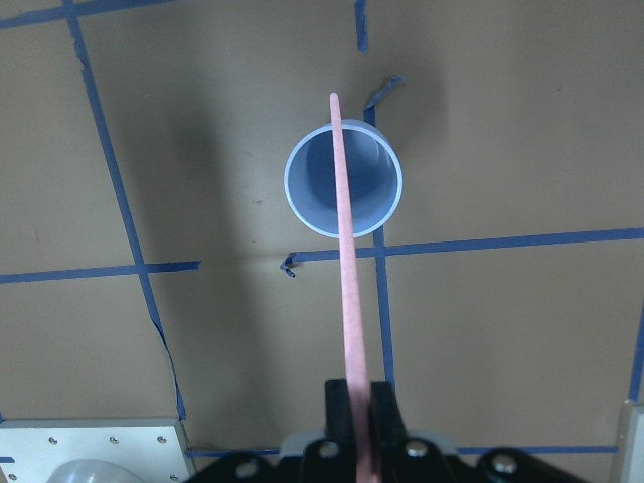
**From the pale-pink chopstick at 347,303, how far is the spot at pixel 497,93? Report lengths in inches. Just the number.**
11.0

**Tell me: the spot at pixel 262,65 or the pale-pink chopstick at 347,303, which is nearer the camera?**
pale-pink chopstick at 347,303

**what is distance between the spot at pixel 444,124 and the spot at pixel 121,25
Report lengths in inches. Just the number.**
11.1

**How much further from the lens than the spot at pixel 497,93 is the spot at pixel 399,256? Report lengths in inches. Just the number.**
2.4

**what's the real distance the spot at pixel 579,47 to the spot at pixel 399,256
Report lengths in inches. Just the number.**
8.7

